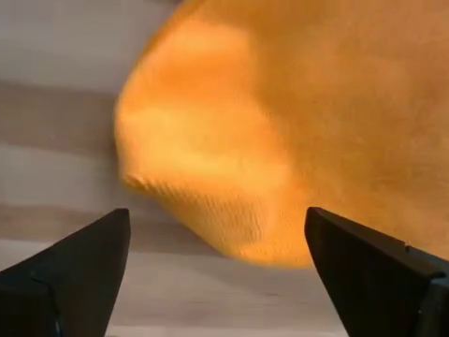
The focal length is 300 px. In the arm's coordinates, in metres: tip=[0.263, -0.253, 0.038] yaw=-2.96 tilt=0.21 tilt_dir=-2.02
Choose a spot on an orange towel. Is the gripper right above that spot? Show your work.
Orange towel: pixel (303, 103)
Going straight down, the gripper lands at: (214, 209)
Error right in the picture ≈ 0.038 m
Error up in the picture ≈ 0.043 m
Picture right, in the arm's axes = (cos(yaw), sin(yaw)) = (cos(-2.96), sin(-2.96)) = (-0.984, -0.181)
Picture up, in the arm's axes = (-sin(yaw), cos(yaw)) = (0.181, -0.984)
Move = error right × picture right + error up × picture up = 0.038 × (-0.984, -0.181) + 0.043 × (0.181, -0.984) = (-0.030, -0.049) m
New position = tip + move = (0.263, -0.253) + (-0.030, -0.049) = (0.233, -0.302) m
Length of the move = √((-0.030)² + (-0.049)²) = 0.057 m
Lined up (within 0.02 m)? 0.057 ≥ 0.02, so no
